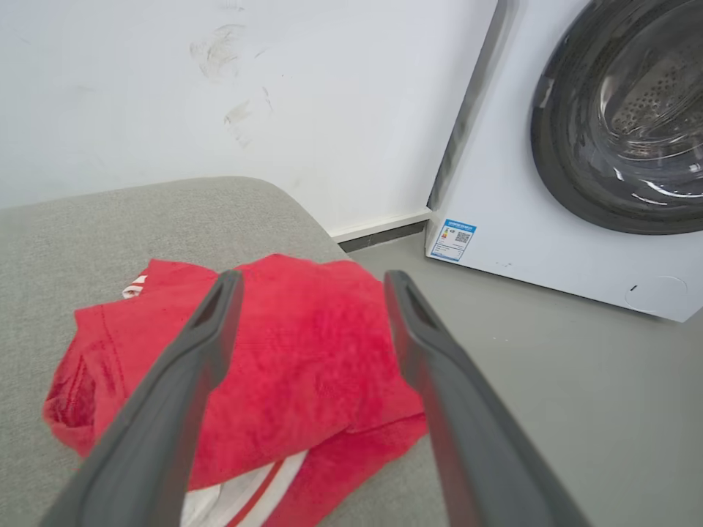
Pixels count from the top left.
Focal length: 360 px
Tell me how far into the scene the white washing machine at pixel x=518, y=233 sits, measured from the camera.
84.9 centimetres.

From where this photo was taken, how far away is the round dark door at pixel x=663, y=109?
64.2 centimetres.

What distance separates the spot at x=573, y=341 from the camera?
79.8 centimetres.

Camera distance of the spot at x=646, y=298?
93.7 centimetres.

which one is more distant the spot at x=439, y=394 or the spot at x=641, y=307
The spot at x=641, y=307.

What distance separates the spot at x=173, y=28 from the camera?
42.4 centimetres.

